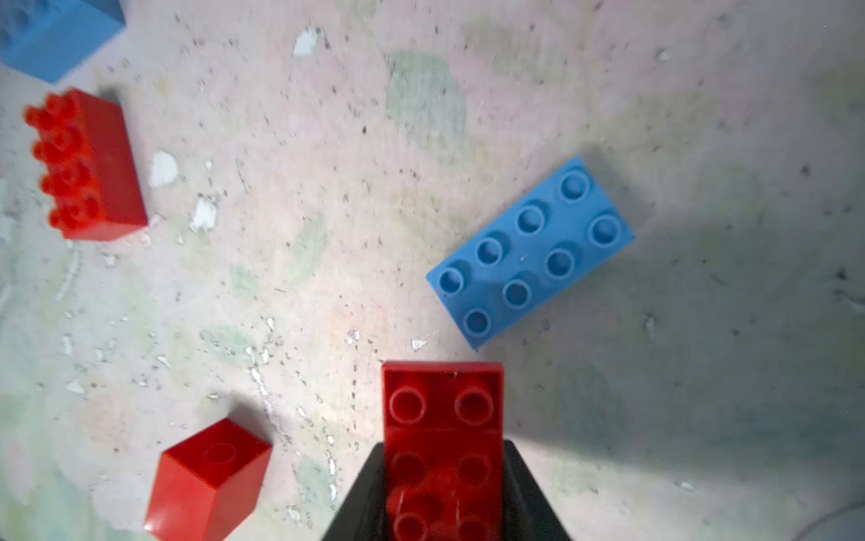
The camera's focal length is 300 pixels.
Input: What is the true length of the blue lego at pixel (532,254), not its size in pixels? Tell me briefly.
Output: Roughly 0.063 m.
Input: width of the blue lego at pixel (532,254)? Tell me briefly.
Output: About 0.031 m across.
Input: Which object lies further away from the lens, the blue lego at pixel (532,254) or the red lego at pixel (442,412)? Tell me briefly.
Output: The blue lego is further.
